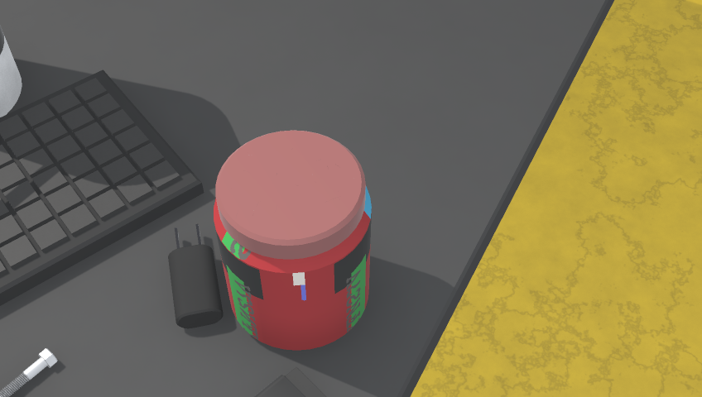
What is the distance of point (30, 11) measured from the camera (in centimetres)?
66.0

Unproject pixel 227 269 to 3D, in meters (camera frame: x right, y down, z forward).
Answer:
(-0.063, 0.036, 0.442)

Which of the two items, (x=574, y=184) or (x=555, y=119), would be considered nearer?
(x=574, y=184)

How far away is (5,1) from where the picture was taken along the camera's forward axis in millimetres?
667

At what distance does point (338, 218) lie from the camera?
0.407 meters

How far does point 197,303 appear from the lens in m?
0.477

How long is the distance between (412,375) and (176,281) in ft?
0.465

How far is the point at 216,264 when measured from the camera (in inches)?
20.18

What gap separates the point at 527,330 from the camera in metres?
1.382

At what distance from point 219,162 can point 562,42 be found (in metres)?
0.269

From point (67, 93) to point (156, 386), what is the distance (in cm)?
22.4

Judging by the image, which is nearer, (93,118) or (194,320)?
(194,320)

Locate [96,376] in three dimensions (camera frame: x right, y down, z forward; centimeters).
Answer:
(-13.8, 9.6, 46.6)

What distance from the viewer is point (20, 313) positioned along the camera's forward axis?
49.1cm

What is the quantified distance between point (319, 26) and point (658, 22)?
1.414m

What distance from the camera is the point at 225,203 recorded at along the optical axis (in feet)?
1.354

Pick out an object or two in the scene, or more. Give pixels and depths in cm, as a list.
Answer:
- bolt (30,372): 46.0 cm
- charger (194,284): 48.4 cm

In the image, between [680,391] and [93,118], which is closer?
[93,118]
